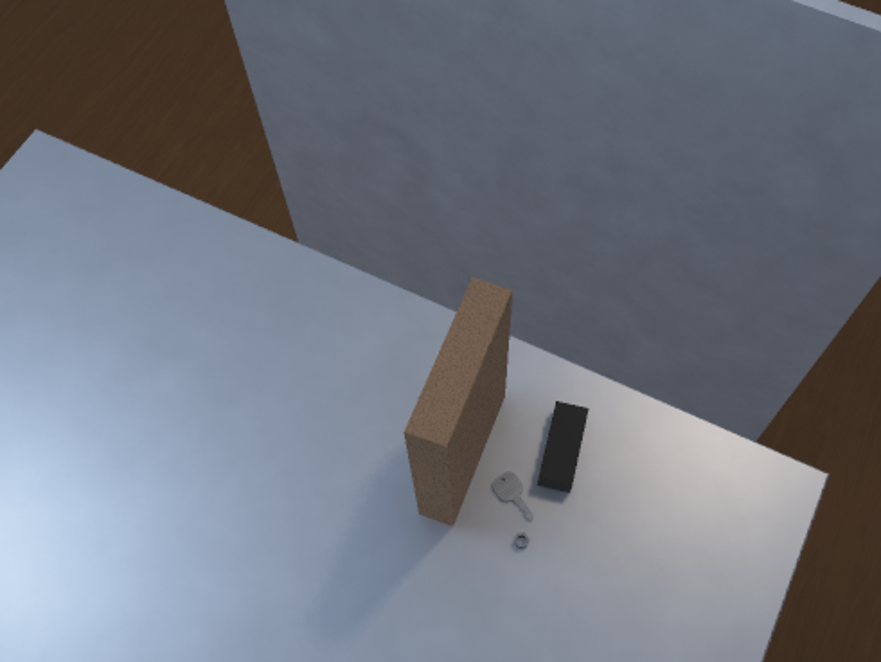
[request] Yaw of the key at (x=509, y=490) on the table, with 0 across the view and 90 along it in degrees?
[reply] around 57°
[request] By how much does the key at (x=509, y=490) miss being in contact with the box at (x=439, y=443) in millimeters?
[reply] around 20 millimeters
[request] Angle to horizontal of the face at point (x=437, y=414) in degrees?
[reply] around 0°
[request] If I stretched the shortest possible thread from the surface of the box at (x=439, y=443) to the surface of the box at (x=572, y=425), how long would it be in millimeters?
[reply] around 51 millimeters
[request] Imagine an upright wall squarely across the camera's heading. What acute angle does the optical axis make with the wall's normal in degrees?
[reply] around 62°
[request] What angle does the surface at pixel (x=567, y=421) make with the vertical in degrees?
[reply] around 90°
